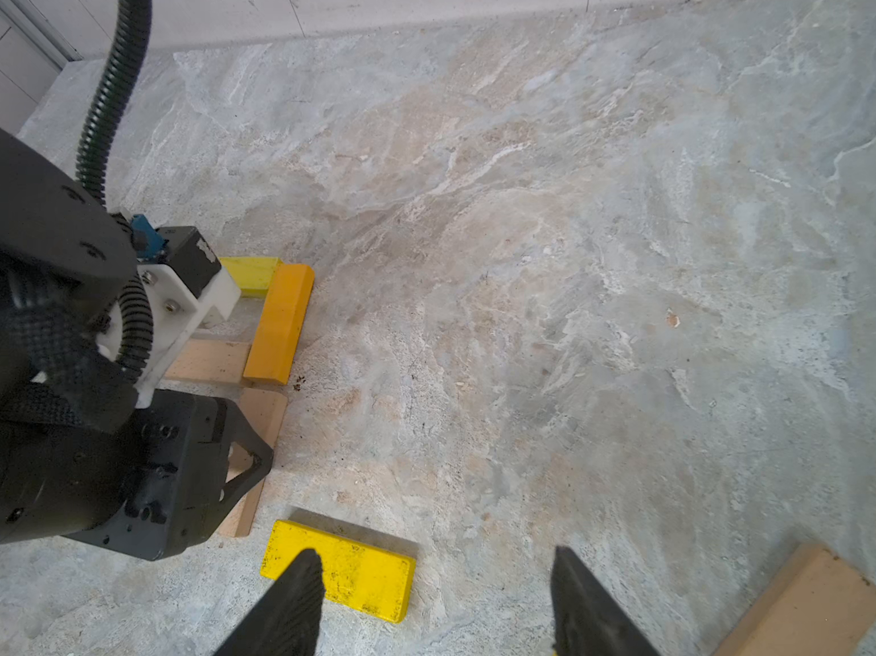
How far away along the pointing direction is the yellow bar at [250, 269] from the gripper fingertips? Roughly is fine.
25 cm

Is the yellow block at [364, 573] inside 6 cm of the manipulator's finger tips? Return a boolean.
false

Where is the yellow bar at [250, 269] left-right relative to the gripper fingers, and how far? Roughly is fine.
15 cm left

